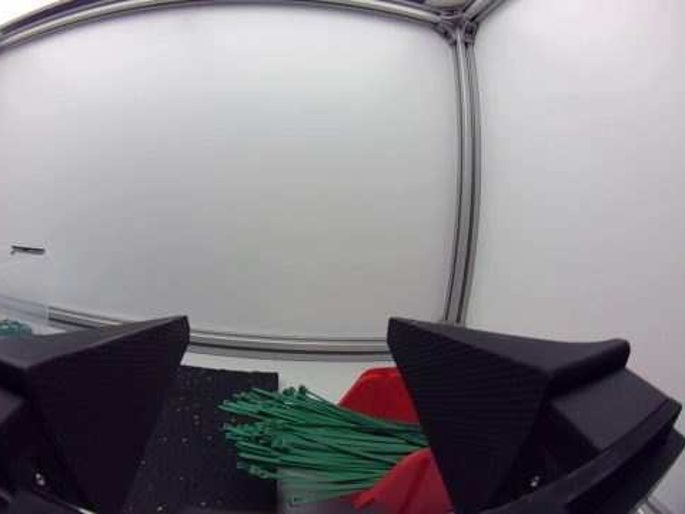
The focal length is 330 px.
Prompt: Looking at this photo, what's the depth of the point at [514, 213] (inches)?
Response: 20.6 inches

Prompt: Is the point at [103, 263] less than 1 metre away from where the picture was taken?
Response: yes

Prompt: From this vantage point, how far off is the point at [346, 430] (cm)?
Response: 30.0 centimetres

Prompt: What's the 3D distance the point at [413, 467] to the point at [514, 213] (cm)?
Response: 46.4 centimetres

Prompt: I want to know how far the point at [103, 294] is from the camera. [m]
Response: 0.562 metres

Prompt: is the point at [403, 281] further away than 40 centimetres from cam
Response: yes

